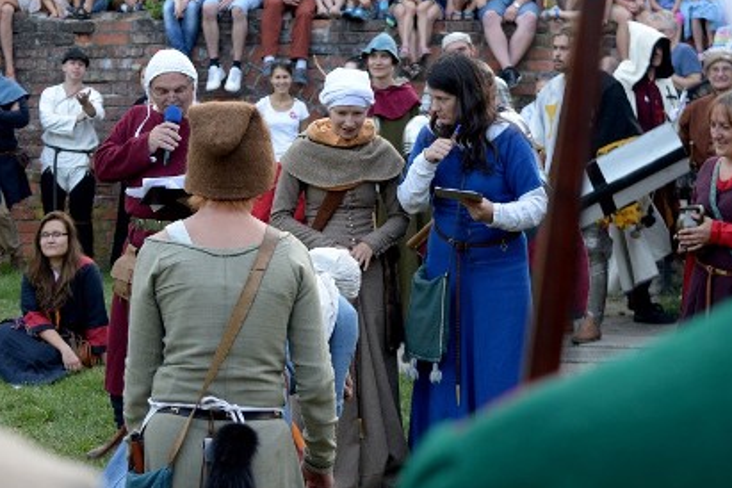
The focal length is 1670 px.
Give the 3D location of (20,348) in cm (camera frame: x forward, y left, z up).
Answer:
(1039, 217, -65)

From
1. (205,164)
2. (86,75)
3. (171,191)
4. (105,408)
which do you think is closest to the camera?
(205,164)

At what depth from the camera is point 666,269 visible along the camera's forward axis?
43.4 ft

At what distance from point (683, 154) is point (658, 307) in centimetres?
352

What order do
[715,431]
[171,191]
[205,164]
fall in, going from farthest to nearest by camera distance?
[171,191] > [205,164] > [715,431]

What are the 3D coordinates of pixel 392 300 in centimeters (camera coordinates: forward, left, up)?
(830, -13, -28)

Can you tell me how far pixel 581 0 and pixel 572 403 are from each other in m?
0.55

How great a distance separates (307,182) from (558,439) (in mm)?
6758

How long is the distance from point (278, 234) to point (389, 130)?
503 centimetres

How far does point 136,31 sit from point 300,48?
1.73 meters

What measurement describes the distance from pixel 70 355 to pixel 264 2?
248 inches

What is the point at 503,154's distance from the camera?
741 centimetres

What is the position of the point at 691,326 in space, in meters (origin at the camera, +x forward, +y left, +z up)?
(1.20, -0.23, -0.06)

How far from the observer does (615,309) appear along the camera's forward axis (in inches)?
508

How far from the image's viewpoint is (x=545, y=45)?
15.6 meters

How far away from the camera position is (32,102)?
16151mm

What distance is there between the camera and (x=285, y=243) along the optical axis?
201 inches

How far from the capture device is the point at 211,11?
15791 mm

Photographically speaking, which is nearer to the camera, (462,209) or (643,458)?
(643,458)

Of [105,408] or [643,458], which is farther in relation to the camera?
[105,408]

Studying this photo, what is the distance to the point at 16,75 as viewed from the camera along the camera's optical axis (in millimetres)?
16159

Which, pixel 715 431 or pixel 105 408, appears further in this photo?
pixel 105 408

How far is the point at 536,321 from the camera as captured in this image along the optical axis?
1.62 m
